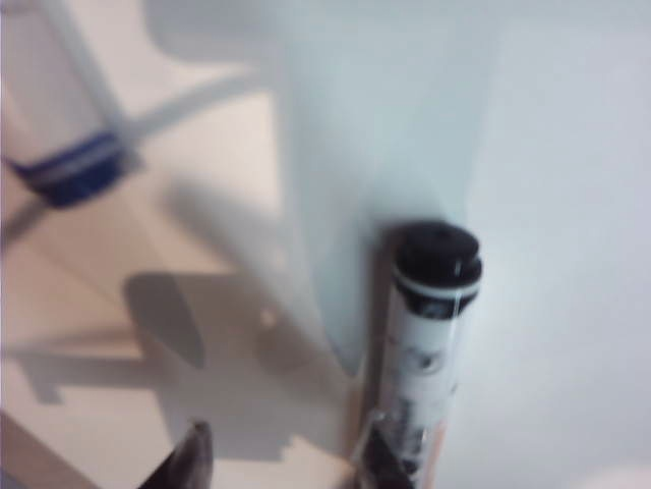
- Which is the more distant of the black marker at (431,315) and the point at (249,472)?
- The point at (249,472)
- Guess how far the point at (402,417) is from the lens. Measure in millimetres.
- About 99 mm
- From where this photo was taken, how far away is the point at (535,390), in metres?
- About 0.112 m
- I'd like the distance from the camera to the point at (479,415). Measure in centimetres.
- About 11.8 cm
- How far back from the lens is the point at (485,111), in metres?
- About 0.077 m
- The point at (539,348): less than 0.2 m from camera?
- Yes
